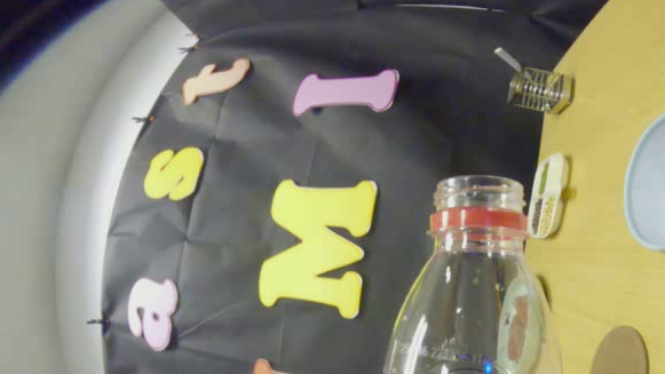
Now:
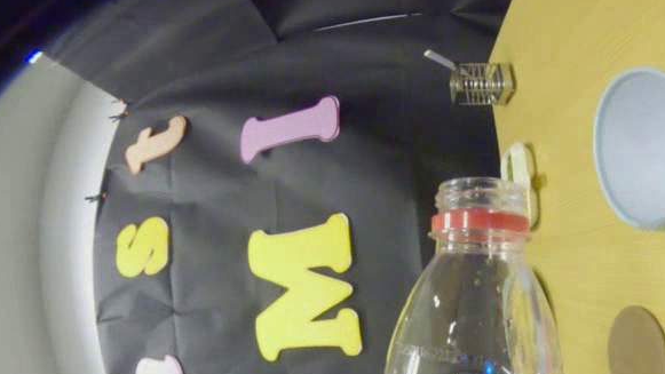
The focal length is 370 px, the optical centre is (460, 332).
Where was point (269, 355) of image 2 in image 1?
[267, 300]
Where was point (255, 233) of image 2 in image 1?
[285, 182]
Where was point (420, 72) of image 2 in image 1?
[485, 66]
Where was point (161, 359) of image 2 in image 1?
[160, 282]
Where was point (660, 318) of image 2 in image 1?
[647, 341]
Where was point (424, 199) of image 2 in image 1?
hidden
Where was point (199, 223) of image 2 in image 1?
[234, 162]
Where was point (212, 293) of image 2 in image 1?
[227, 229]
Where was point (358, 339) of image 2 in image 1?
[357, 303]
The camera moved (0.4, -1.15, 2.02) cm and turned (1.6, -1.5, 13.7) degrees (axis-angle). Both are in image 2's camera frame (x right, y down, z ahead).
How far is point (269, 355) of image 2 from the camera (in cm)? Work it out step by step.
Match in image 1: (267, 300)
Lens distortion: too large to triangulate
Estimated depth ≈ 81.2 cm
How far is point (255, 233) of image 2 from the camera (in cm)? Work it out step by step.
Match in image 1: (285, 182)
Lens distortion: too large to triangulate
Estimated depth ≈ 78.0 cm
